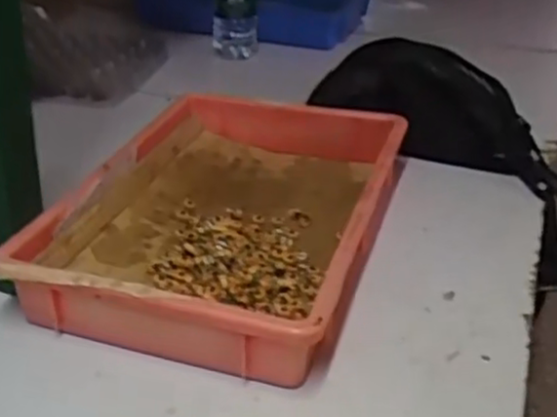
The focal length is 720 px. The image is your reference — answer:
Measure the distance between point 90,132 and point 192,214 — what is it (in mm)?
369

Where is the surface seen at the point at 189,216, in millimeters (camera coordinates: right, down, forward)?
(-81, 8, 657)

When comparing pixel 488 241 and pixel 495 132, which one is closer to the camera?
pixel 488 241

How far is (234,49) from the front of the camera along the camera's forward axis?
43.88 inches

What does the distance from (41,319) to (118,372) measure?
83 mm

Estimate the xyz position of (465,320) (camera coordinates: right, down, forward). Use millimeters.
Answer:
(143, 86, 570)

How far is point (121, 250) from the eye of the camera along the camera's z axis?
60.6 cm

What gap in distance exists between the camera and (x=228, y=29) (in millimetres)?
1114

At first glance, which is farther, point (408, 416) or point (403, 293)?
point (403, 293)

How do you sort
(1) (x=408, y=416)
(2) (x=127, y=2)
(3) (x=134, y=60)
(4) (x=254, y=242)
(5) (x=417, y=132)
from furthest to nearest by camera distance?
1. (2) (x=127, y=2)
2. (3) (x=134, y=60)
3. (5) (x=417, y=132)
4. (4) (x=254, y=242)
5. (1) (x=408, y=416)

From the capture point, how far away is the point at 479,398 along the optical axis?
492 mm

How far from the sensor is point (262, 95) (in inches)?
46.83

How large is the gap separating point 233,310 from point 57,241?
19.1 cm

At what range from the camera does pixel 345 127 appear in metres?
0.769

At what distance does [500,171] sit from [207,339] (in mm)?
440

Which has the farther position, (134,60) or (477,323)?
(134,60)

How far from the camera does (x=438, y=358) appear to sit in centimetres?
52.8

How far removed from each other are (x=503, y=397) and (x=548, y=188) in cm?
32.9

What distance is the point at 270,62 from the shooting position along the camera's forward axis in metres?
1.150

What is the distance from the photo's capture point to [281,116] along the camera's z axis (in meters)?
0.783

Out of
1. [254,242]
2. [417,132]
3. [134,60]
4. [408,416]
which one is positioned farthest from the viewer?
[134,60]

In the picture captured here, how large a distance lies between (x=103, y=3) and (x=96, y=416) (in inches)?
43.37

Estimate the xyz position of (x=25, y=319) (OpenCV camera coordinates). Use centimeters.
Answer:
(-19.6, 8.6, 54.6)
